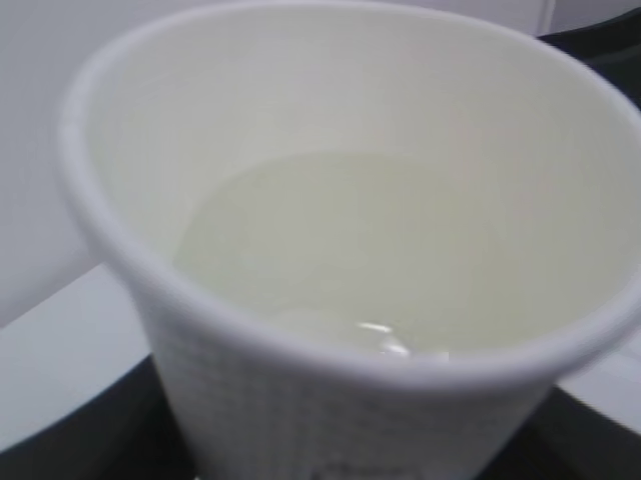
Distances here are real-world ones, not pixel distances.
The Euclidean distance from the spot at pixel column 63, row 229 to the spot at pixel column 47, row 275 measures 42 mm.
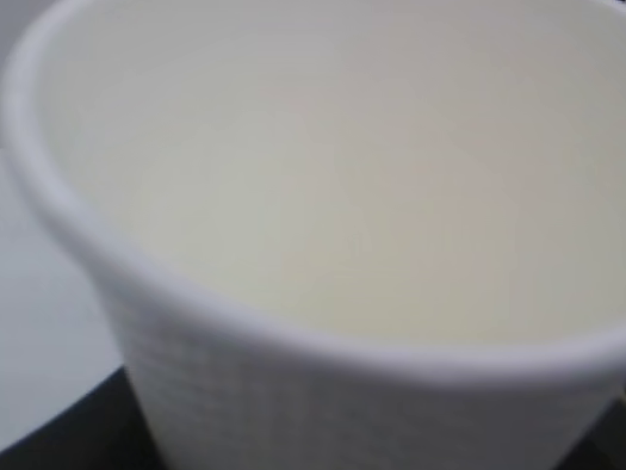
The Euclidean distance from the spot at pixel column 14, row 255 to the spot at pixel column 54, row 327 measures 98 mm.
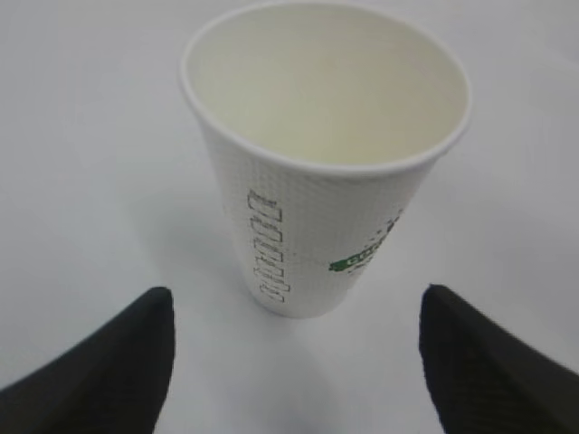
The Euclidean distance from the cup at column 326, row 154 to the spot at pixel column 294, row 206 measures 82 mm.
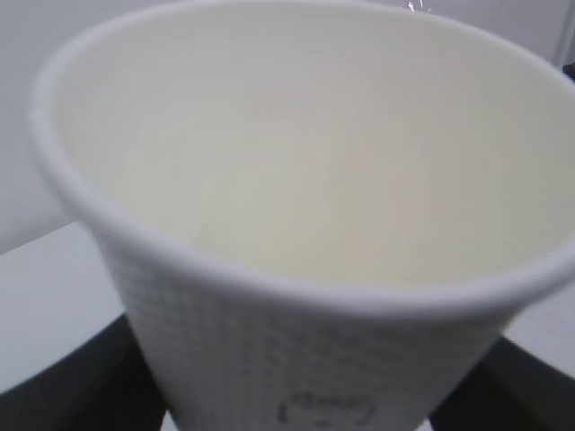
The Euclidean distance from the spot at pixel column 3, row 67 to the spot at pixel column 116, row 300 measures 208 mm.
